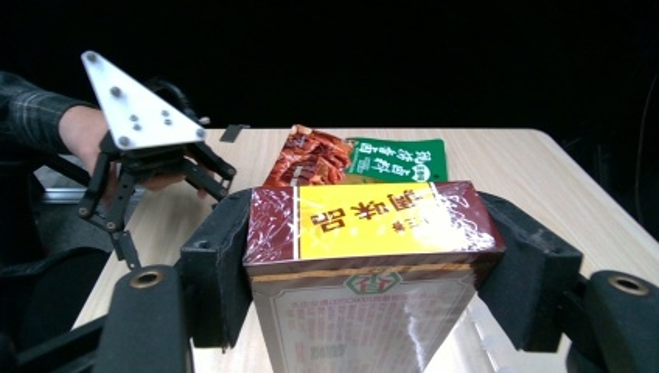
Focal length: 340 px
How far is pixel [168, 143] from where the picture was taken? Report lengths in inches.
Somewhere near 9.8 in.

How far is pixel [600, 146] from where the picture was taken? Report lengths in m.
Approximately 1.214 m.

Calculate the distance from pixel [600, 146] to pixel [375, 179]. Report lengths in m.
Best guess: 1.218 m.

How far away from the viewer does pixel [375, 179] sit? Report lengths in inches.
That's 17.1 in.

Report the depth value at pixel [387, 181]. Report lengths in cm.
Somewhere near 43.4 cm.

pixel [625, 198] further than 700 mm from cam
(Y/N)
Y

